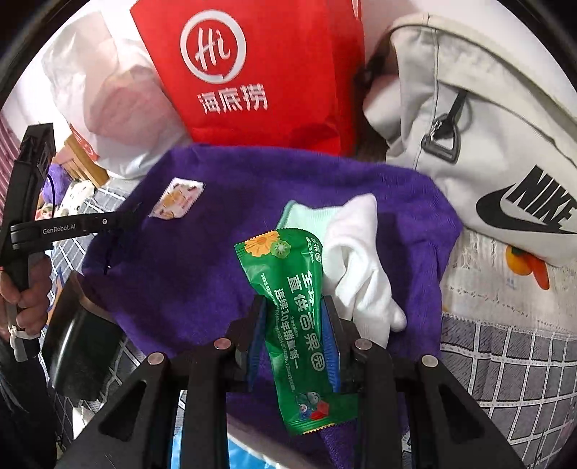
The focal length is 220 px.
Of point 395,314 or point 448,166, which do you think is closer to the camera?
point 395,314

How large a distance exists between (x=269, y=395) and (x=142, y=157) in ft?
1.14

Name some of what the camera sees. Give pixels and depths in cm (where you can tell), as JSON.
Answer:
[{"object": "glove", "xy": [361, 260], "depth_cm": 11.0}, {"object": "black box", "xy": [79, 343]}, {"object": "towel", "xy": [216, 253], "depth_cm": 19.3}, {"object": "white Nike bag", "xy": [487, 144]}, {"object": "green snack packet", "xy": [299, 307], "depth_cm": 11.2}]

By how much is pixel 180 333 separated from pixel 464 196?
0.859ft

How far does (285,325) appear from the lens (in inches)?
4.26

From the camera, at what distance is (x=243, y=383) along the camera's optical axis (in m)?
0.06

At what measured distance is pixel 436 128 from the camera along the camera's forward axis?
131mm

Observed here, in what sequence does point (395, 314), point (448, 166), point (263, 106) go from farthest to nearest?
point (263, 106)
point (448, 166)
point (395, 314)

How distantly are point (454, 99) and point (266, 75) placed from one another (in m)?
0.16

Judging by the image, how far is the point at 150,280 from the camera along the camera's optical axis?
7.41 inches

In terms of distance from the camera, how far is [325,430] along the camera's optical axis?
0.09 metres

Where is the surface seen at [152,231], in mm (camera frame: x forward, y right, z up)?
(223, -165, 16)

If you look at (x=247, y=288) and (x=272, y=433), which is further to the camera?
(x=247, y=288)

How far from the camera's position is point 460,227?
13.5cm

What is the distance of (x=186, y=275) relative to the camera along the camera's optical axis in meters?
0.18

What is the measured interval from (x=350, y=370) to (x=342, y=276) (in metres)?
0.06

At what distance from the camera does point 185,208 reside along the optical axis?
0.23m

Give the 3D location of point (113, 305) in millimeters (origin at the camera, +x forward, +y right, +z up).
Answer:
(149, -166, -55)
